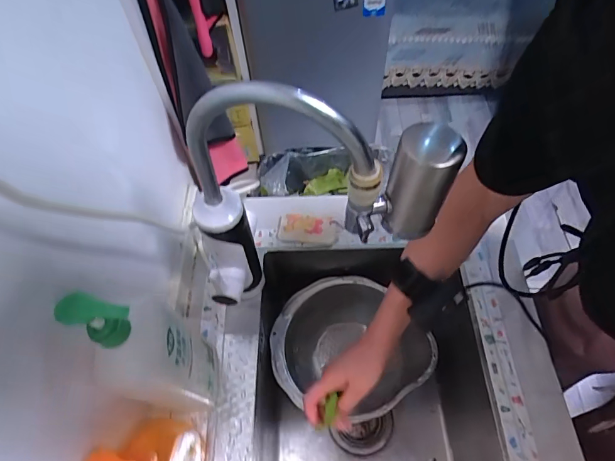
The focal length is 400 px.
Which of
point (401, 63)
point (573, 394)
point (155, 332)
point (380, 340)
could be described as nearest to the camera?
point (155, 332)

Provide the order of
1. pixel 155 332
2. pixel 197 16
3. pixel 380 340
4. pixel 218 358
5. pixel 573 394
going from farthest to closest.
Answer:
pixel 197 16 > pixel 573 394 > pixel 218 358 > pixel 380 340 > pixel 155 332

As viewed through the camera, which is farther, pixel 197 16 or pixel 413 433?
pixel 197 16

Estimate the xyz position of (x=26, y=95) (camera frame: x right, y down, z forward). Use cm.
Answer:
(-34.8, -16.7, 49.3)

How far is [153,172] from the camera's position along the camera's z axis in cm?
60.2

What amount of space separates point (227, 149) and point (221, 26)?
64.8 centimetres

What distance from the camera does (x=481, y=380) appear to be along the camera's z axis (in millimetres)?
855

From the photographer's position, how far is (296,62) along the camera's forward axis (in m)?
1.538

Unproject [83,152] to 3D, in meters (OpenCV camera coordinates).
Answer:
(-0.313, -0.108, 0.556)

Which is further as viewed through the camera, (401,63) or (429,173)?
(401,63)

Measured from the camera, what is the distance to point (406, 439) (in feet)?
2.215

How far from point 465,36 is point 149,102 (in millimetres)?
1553

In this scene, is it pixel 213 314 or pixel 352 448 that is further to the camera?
pixel 352 448

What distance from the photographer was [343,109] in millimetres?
1831

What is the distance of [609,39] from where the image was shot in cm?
30.2

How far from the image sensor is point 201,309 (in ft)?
1.970

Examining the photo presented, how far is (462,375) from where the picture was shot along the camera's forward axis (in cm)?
86.5

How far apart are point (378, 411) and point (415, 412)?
16.3 cm

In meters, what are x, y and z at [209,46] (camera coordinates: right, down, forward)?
(-0.295, -0.553, 1.203)

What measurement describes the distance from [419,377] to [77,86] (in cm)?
61.6

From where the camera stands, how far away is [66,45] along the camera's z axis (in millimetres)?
484

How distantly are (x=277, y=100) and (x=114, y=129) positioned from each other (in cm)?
36.7

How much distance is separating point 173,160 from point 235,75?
33.59 inches
